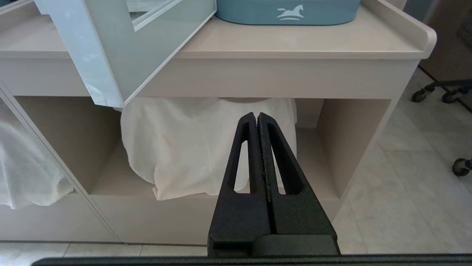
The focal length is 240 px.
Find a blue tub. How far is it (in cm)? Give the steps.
Pixel: (251, 12)
Edges: (217, 12), (356, 12)
Apparent span = 356 − 217 = 139 px
Physical span ≈ 30.3 cm
Depth = focal length × physical span / apparent span = 240 × 30.3 / 139 = 52.3 cm
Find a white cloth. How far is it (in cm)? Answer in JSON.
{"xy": [179, 129], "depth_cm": 68.7}
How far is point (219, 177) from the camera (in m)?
0.751
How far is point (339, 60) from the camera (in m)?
0.430
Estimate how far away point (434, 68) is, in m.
1.807
